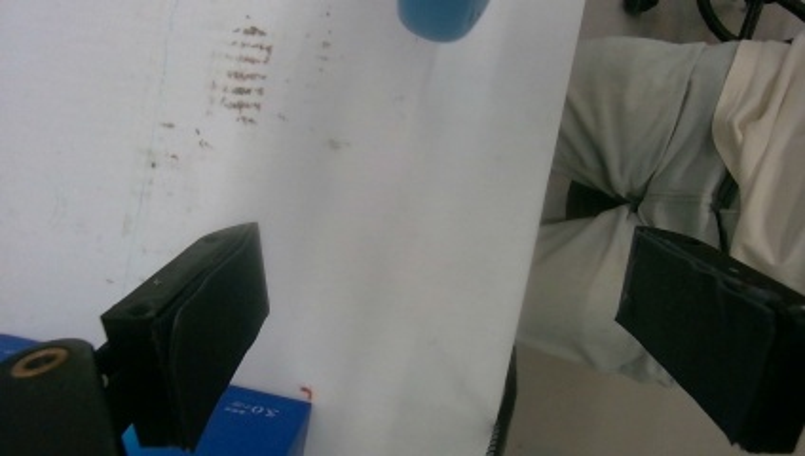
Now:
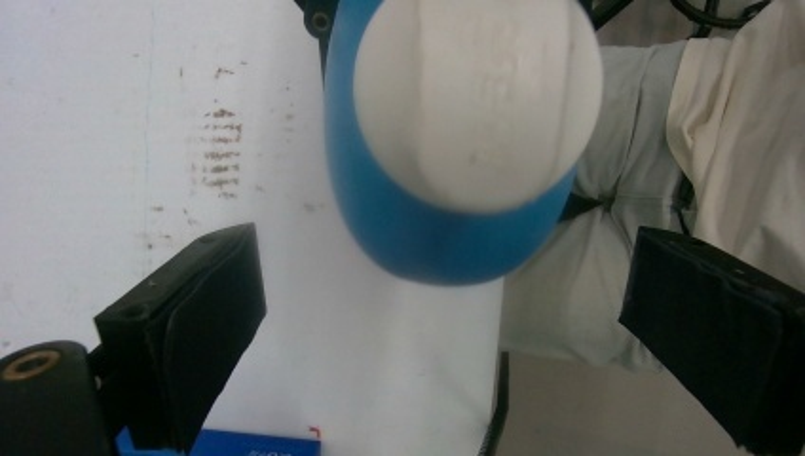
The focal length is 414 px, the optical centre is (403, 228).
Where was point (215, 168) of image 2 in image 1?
[237, 89]
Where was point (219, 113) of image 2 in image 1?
[249, 30]
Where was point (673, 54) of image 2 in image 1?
[726, 49]
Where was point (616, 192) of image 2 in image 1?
[646, 191]
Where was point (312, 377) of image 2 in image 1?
[312, 331]
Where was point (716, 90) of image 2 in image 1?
[772, 88]
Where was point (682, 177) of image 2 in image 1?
[725, 175]
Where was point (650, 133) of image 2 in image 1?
[694, 128]
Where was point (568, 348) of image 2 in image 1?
[579, 348]
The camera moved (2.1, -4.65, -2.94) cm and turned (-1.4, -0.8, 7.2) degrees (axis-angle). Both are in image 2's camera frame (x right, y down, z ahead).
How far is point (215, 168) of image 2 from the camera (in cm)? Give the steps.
Match in image 1: (237, 89)
Lens distortion: small
Without the rotation = (237, 89) rotated by (1.4, 0.8, -7.2) degrees = (226, 100)
Parallax in y = 100 - 168 = -68 px
Pixels from centre = 100 - 228 = -128 px
Depth = (focal length * move down - pixels from centre * move ahead) / parallax = (414 * (-4.65) - (-128) * (-2.94)) / (-68) = (-1925.1 - 376.32) / (-68) = -2301.42 / (-68) = 33.8 cm
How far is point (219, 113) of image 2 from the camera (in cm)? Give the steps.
Match in image 1: (249, 30)
Lens distortion: small
Without the rotation = (249, 30) rotated by (1.4, 0.8, -7.2) degrees = (229, 39)
Parallax in y = 39 - 113 = -74 px
Pixels from centre = 39 - 228 = -189 px
Depth = (focal length * move down - pixels from centre * move ahead) / parallax = (414 * (-4.65) - (-189) * (-2.94)) / (-74) = (-1925.1 - 555.66) / (-74) = -2480.76 / (-74) = 33.5 cm
